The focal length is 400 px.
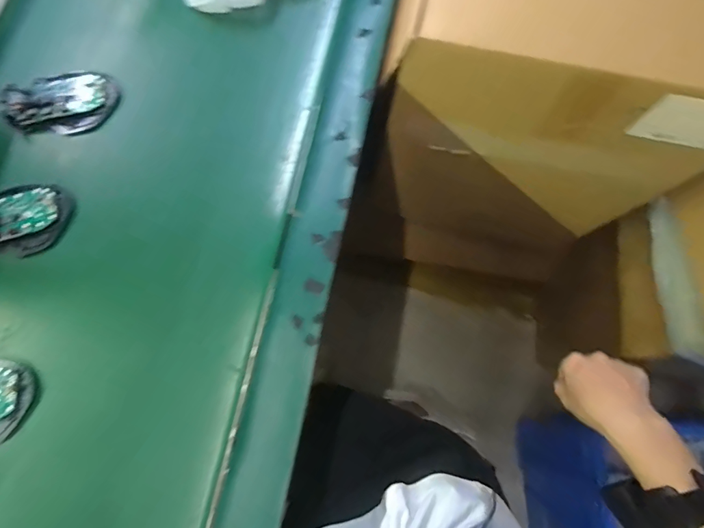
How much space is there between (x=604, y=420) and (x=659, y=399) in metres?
0.976

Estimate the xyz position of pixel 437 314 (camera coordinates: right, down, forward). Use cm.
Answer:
(22.3, 13.4, 108.8)

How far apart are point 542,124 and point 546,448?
862mm

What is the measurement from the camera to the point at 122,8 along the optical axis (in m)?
0.467

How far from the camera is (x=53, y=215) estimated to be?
1.234 ft

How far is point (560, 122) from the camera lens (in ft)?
1.466

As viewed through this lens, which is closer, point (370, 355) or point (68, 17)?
point (68, 17)

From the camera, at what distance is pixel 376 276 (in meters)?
1.143

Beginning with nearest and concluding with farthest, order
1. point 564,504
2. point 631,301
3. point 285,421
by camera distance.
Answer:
point 285,421
point 631,301
point 564,504

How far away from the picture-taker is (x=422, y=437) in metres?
0.473

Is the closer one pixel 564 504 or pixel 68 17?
pixel 68 17

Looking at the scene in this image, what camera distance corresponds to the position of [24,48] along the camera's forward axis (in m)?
0.450

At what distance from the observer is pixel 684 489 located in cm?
32.0

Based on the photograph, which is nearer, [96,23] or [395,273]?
[96,23]

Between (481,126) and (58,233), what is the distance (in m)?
0.468

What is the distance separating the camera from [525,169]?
54.2cm

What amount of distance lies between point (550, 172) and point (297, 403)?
17.34 inches

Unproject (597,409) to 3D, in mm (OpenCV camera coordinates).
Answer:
(229, 137, 398)

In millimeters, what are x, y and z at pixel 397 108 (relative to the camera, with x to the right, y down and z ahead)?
(54, -189, 491)

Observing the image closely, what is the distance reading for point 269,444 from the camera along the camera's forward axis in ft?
1.054

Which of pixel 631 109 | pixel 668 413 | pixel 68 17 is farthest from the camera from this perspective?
pixel 668 413

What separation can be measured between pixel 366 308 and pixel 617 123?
0.787 meters

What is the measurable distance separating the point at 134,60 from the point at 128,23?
4.1 centimetres
